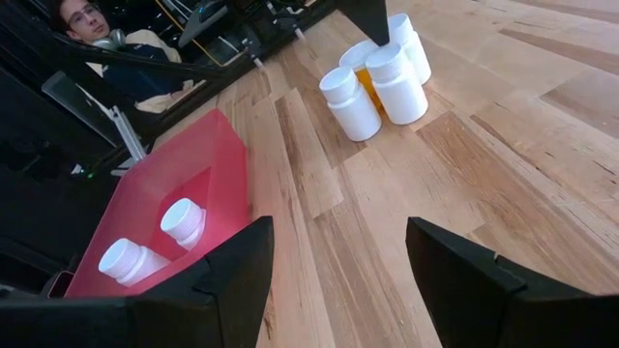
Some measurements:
<question>Can you estimate how wide the white cap near x=338, y=82 actually is? Give it in centimetres.</question>
<answer>3.5 centimeters</answer>
<question>If I'm looking through this camera, how far away is the white bottle near x=398, y=87? Give it in centimetres.</question>
<answer>28.7 centimeters</answer>
<question>what is distance of the white cap near x=338, y=82 to the camera
Give it in centimetres.</question>
<answer>29.3 centimeters</answer>
<question>If you stretched a string from the white bottle near x=398, y=87 straight to the white cap near x=338, y=82, how long would it be? Give it in centimetres.</question>
<answer>5.5 centimeters</answer>
<question>How wide is the white bottle near x=398, y=87, so I know how far to open the claw? Give it in centimetres.</question>
<answer>3.8 centimeters</answer>
<question>How long is the white bottle near x=398, y=87, measured along its longest visible side? Give it in centimetres.</question>
<answer>7.7 centimeters</answer>
